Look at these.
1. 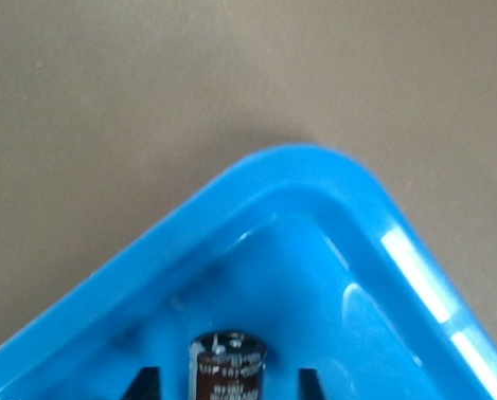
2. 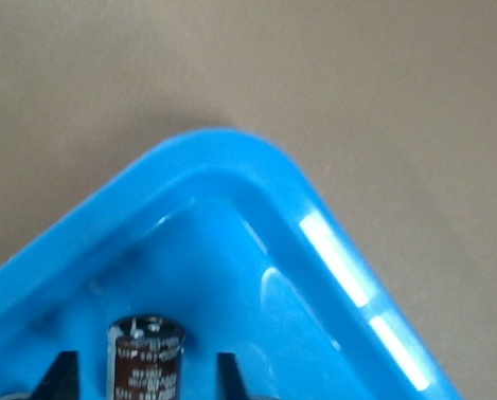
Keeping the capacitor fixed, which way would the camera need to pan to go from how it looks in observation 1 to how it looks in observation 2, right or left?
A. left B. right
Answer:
B. right
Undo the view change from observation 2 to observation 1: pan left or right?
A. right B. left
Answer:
A. right
